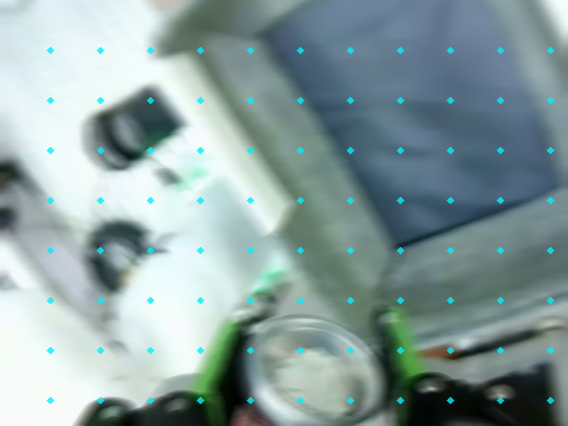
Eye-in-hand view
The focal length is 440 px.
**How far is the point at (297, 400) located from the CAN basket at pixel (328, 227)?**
About 0.245 m.

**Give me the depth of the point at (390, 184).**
About 0.359 m.

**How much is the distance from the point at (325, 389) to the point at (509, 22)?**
About 0.267 m.

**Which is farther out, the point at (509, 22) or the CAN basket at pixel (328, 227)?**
The CAN basket at pixel (328, 227).

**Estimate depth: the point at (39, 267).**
About 0.718 m.

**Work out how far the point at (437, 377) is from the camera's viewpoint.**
About 0.102 m.

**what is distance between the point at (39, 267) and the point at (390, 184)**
About 0.646 m.

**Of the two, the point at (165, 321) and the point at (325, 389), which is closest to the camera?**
The point at (325, 389).

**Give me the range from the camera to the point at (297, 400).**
About 0.122 m.

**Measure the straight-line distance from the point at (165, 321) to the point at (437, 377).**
About 0.310 m.

